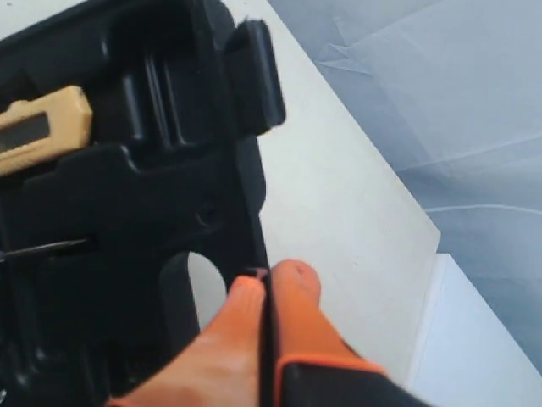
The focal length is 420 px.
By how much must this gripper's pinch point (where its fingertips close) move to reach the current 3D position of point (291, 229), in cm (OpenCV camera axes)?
(2.2, 1.1, 29.3)

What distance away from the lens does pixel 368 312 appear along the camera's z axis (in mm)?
469

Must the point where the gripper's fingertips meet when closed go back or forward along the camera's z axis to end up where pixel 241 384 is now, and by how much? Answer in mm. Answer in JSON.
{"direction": "back", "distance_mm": 56}

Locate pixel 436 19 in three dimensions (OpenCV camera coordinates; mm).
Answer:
(186, -185, 469)

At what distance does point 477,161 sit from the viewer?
60.6cm

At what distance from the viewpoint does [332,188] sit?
18.07 inches

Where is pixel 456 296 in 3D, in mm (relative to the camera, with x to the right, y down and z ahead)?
(263, 156, 592)

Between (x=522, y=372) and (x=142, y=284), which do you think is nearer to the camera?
(x=142, y=284)

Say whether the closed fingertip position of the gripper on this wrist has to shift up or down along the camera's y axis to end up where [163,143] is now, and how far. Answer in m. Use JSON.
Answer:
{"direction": "up", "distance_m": 0.044}

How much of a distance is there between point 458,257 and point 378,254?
415mm

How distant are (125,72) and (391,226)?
44.6cm

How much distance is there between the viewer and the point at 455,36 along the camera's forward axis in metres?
0.473

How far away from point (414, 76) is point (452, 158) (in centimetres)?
15.5

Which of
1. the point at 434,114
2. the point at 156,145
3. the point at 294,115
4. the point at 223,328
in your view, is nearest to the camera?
the point at 223,328

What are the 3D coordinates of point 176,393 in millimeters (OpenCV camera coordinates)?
(-13, 30, 60)

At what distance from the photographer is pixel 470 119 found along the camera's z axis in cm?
55.3

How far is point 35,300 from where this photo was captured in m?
0.139

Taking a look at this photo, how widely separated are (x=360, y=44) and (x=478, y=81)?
14.9 cm

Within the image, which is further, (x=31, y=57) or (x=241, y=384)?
(x=31, y=57)

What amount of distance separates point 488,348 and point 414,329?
19.6 centimetres

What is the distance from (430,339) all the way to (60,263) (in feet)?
1.696

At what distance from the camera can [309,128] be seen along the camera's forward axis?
0.449 meters

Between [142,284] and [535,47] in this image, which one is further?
[535,47]

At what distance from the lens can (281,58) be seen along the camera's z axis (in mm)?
436

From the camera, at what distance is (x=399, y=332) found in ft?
1.636

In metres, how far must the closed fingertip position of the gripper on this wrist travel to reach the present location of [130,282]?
0.042

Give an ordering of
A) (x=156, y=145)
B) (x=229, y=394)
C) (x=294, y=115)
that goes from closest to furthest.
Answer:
(x=229, y=394), (x=156, y=145), (x=294, y=115)
